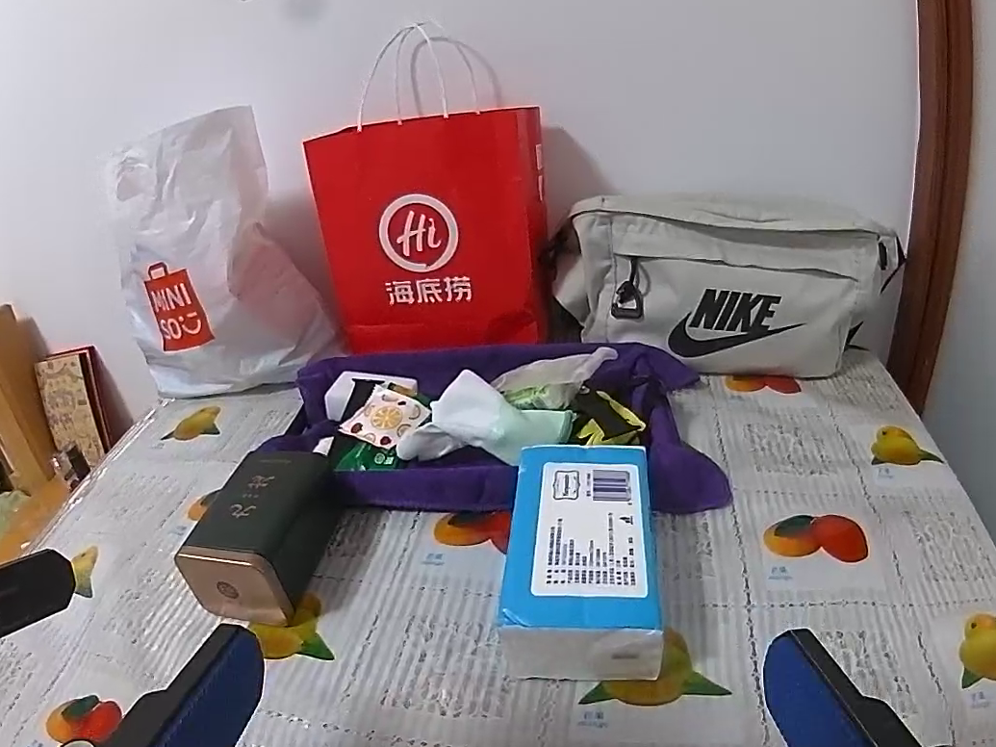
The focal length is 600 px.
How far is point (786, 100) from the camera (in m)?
0.548
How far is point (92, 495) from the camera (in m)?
0.520
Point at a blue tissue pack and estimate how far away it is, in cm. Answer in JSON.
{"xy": [579, 606], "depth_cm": 31.0}
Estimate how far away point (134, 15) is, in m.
0.514
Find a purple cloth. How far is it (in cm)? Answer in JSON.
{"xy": [462, 480], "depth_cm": 44.3}
